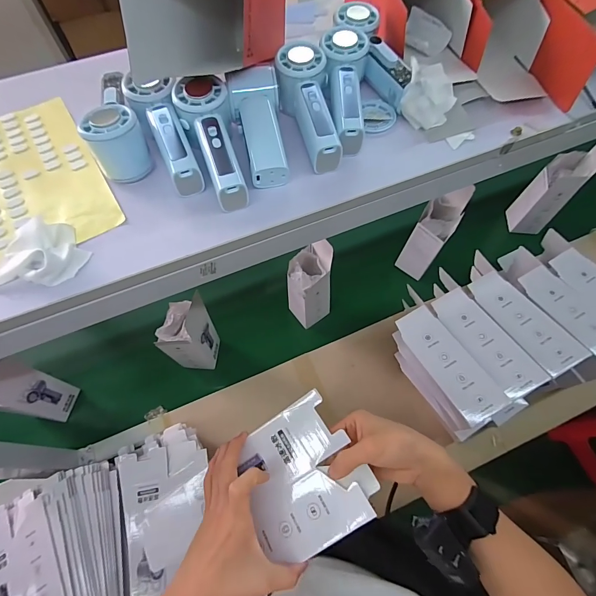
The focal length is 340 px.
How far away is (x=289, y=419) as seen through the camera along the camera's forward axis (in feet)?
1.314

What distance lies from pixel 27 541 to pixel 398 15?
913 millimetres

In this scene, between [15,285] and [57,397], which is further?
[57,397]

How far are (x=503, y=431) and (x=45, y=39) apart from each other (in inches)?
113.91

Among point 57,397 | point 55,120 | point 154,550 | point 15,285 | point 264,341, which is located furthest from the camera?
point 264,341

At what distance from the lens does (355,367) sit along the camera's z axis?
0.745 metres

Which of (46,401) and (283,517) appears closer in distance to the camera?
(283,517)

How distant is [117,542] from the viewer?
0.537m

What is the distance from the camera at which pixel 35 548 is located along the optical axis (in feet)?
1.713

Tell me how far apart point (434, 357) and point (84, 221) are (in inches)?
20.28

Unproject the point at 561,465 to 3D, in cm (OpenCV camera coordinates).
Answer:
(87.2, 55.5, 115.4)

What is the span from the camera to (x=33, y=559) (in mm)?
516

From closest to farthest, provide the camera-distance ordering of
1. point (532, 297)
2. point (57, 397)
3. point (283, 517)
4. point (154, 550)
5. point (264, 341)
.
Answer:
point (283, 517), point (154, 550), point (532, 297), point (57, 397), point (264, 341)

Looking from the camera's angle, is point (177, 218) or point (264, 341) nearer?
point (177, 218)

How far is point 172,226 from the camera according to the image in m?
0.377

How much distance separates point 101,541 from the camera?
53.0 cm

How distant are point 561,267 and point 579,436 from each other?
3.138 ft

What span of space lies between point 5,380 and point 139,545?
345 millimetres

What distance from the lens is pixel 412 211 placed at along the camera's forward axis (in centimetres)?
88.2

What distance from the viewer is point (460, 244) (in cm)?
99.5

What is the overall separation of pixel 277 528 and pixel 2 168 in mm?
520

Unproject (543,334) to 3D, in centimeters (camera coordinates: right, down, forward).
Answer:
(39.6, 6.0, 56.5)

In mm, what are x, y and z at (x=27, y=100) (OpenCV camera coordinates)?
(-412, -300, 518)
